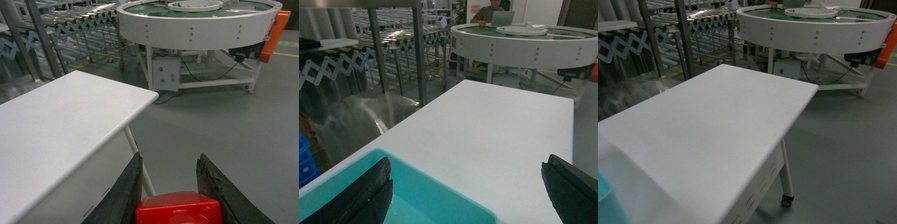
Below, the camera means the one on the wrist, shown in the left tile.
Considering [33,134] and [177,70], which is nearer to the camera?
[33,134]

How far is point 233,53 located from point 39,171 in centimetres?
198.5

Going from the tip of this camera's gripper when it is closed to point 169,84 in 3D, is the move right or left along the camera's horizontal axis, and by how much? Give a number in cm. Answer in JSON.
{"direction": "right", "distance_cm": 16.4}

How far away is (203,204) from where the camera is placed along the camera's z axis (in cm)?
7.8

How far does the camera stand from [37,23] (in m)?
1.033

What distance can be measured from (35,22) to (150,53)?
93.9 cm

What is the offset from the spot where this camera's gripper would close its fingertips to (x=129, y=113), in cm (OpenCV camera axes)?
(-8.4, -3.4, 52.0)

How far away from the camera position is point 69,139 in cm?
53.5

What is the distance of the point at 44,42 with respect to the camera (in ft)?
3.598

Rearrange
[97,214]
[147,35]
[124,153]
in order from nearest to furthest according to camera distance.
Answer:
[97,214] < [124,153] < [147,35]

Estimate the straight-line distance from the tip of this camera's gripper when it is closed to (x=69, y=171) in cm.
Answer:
42.3

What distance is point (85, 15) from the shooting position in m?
2.091

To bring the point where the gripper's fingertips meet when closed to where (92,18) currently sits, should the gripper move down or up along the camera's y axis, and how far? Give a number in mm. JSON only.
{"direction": "up", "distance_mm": 1133}

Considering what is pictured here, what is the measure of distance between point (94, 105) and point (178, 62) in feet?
4.068

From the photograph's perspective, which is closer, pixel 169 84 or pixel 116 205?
pixel 116 205

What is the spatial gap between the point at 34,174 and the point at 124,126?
262 mm

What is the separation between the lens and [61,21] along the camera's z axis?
1.891 meters

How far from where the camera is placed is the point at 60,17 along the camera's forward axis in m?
2.099

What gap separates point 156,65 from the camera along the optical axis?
178.2 centimetres

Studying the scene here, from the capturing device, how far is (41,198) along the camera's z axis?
1.340 ft

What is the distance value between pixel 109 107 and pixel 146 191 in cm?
61.6

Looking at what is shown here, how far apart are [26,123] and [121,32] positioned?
1609mm

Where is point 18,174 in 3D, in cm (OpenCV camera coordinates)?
(-32.1, 13.9, 44.8)

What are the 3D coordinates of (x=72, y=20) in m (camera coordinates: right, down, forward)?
(-0.826, -1.001, 1.929)

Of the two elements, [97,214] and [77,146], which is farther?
[77,146]

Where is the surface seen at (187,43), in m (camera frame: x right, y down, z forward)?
(0.284, -0.604, 1.531)

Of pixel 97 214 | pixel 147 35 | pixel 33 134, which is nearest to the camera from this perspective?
pixel 97 214
